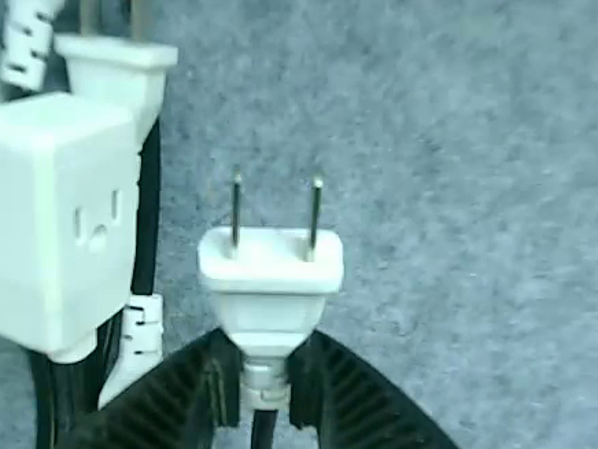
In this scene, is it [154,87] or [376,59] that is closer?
[154,87]

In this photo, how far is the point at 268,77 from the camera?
151mm

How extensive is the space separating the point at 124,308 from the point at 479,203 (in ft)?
0.311

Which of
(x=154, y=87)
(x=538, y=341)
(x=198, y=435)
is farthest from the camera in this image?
(x=538, y=341)

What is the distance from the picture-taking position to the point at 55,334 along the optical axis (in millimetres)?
126

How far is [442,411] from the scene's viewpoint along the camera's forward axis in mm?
176

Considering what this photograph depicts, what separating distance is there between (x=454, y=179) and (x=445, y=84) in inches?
0.95

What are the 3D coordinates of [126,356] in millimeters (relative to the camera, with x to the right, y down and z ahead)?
(-42, 32, 151)

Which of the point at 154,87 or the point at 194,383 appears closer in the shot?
the point at 194,383

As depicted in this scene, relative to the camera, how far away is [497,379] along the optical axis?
0.577 feet

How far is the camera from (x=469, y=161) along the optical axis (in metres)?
0.162

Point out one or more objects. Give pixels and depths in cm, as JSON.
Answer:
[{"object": "outlet block", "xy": [47, 221], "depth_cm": 11.5}, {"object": "white plug", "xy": [270, 273], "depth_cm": 10.9}]

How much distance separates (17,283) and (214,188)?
0.052 metres

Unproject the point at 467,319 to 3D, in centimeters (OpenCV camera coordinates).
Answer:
(4.6, 2.6, 17.1)

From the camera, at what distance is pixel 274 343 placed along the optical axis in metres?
0.120

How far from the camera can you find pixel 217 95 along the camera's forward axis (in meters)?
0.150

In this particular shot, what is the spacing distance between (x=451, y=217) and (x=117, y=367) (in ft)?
0.308

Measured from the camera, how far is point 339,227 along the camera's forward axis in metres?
0.161
